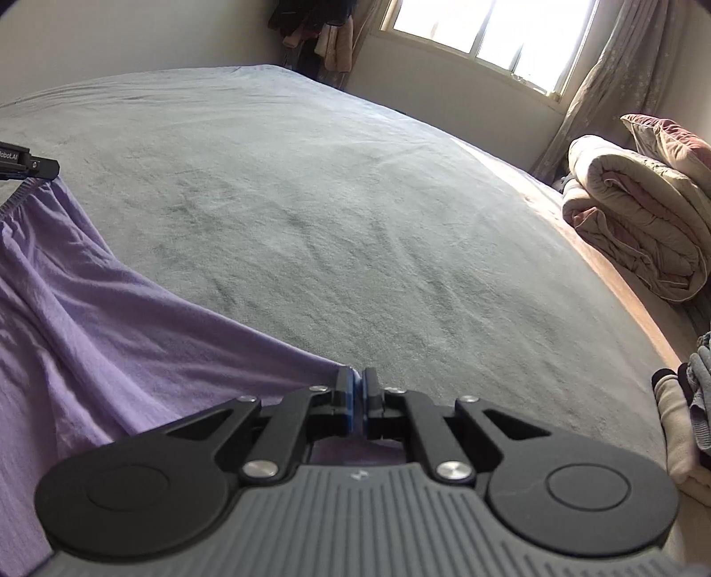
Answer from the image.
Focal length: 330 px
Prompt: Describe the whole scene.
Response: In a bedroom, a purple cloth is stretched between a dark gripper in the foreground and another at the left edge, above a bed with a grey cover. Rolled-up bedding with a pillow on top and some folded fabrics sit on the right. Behind the bed are a bright window with a curtain and some hanging clothes.

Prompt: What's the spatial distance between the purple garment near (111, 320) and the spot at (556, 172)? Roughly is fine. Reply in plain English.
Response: The segment joining the purple garment near (111, 320) and the spot at (556, 172) has a length of 228 centimetres.

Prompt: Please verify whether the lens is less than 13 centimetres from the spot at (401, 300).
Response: no

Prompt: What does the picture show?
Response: A gripper holds the edge of a purple cloth over a grey-covered bed, with another gripper holding the cloth at the left.

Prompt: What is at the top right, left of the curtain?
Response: A bright window

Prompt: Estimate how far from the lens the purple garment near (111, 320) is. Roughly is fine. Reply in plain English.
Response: The purple garment near (111, 320) lies at roughly 14 centimetres from the camera.

